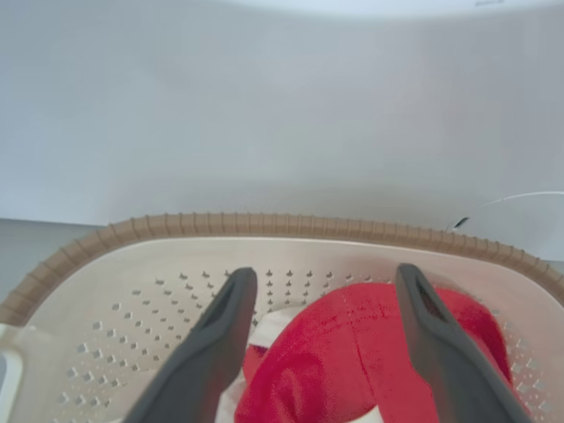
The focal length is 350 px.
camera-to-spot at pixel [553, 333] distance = 14.7 centimetres
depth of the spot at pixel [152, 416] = 6.3 centimetres
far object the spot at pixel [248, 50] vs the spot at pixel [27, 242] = the spot at pixel [27, 242]
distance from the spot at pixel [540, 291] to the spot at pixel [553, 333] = 2.2 centimetres
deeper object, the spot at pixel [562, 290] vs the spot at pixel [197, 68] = the spot at pixel [197, 68]
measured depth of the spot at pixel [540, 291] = 14.8 centimetres
